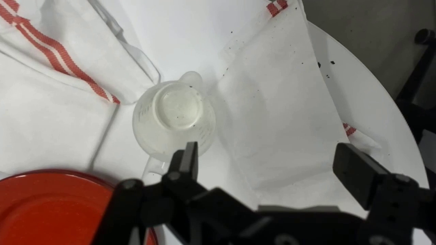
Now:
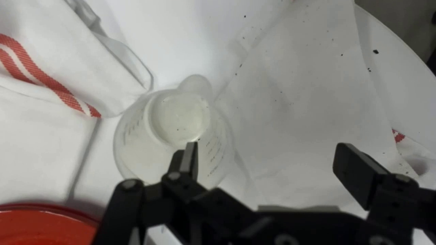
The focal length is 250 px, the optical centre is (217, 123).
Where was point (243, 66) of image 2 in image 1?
[229, 69]
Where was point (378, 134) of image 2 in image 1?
[332, 125]
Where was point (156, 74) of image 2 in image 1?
[163, 73]
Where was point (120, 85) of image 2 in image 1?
[135, 80]
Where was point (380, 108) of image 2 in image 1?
[332, 104]
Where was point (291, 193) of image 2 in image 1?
[265, 171]
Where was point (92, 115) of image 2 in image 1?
[114, 101]
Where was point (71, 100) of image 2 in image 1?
[99, 89]
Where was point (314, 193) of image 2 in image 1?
[283, 171]
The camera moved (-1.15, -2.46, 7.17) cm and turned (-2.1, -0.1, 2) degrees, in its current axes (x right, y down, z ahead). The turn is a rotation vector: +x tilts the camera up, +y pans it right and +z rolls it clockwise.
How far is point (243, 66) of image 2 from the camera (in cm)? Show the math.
Match in image 1: (229, 69)
Lens distortion: small
With the camera's turn undone = (229, 69) rotated by (2.1, 0.1, -2) degrees = (227, 59)
Shift in x = 227 - 243 = -16 px
Pixels from centre = 227 - 217 = 10 px
Depth = (focal length * move right - pixels from centre * move ahead) / shift = (250 * (-1.15) - 10 * 7.17) / (-16) = (-287.5 - 71.7) / (-16) = -359.2 / (-16) = 22.4 cm
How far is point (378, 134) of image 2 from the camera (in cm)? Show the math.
Match in image 1: (332, 125)
Lens distortion: small
With the camera's turn undone = (332, 125) rotated by (2.1, 0.1, -2) degrees = (332, 112)
Shift in x = 332 - 378 = -46 px
Pixels from centre = 332 - 217 = 115 px
Depth = (focal length * move right - pixels from centre * move ahead) / shift = (250 * (-1.15) - 115 * 7.17) / (-46) = (-287.5 - 824.55) / (-46) = -1112.05 / (-46) = 24.2 cm
